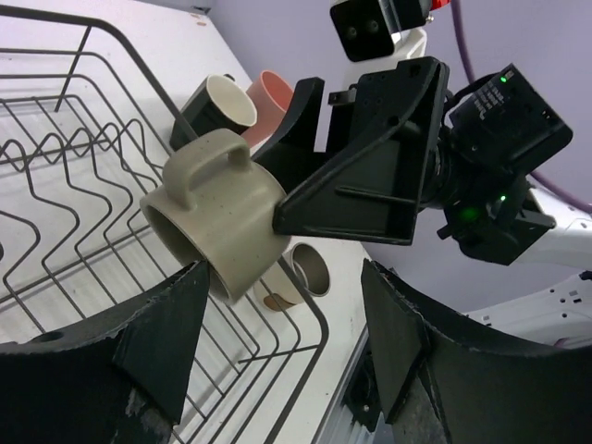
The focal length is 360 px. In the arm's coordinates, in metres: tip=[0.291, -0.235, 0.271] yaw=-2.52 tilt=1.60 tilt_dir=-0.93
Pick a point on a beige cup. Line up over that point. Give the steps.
Beige cup: at (210, 210)
Going straight down, the gripper lands at: (58, 419)
Gap right in the image ≈ -0.035 m (measured parallel to the ground, though from here the point appears right of the landing spot)
Gap up in the image ≈ 0.023 m
Image right, in the arm's axes = (cos(yaw), sin(yaw)) = (cos(-2.52), sin(-2.52)) = (-0.813, -0.582)
Image up, in the arm's axes = (-sin(yaw), cos(yaw)) = (0.582, -0.813)
Move = gap right × image right + gap up × image up = -0.035 × (-0.813, -0.582) + 0.023 × (0.582, -0.813) = (0.042, 0.002) m
New position = tip + move = (0.291, -0.235) + (0.042, 0.002) = (0.333, -0.233) m
Distance to move = √(0.042² + 0.002²) = 0.042 m
Lined up before moving (within 0.02 m)? 0.042 ≥ 0.02, so no
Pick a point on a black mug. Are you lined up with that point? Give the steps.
Black mug: at (218, 105)
Going straight down, the gripper lands at: (58, 419)
Gap right in the image ≈ 0.002 m
Gap up in the image ≈ 0.329 m
Image right, in the arm's axes = (cos(yaw), sin(yaw)) = (cos(-2.52), sin(-2.52)) = (-0.813, -0.582)
Image up, in the arm's axes = (-sin(yaw), cos(yaw)) = (0.582, -0.813)
Move = gap right × image right + gap up × image up = 0.002 × (-0.813, -0.582) + 0.329 × (0.582, -0.813) = (0.190, -0.269) m
New position = tip + move = (0.291, -0.235) + (0.190, -0.269) = (0.481, -0.504) m
Distance to move = √(0.190² + (-0.269)²) = 0.329 m
Lined up (within 0.02 m)? 0.329 ≥ 0.02, so no
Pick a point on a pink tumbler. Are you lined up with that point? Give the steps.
Pink tumbler: at (270, 104)
Going straight down, the gripper lands at: (58, 419)
Gap right in the image ≈ 0.073 m
Gap up in the image ≈ 0.413 m
Image right, in the arm's axes = (cos(yaw), sin(yaw)) = (cos(-2.52), sin(-2.52)) = (-0.813, -0.582)
Image up, in the arm's axes = (-sin(yaw), cos(yaw)) = (0.582, -0.813)
Move = gap right × image right + gap up × image up = 0.073 × (-0.813, -0.582) + 0.413 × (0.582, -0.813) = (0.181, -0.378) m
New position = tip + move = (0.291, -0.235) + (0.181, -0.378) = (0.472, -0.613) m
Distance to move = √(0.181² + (-0.378)²) = 0.419 m
Lined up (within 0.02 m)? 0.419 ≥ 0.02, so no
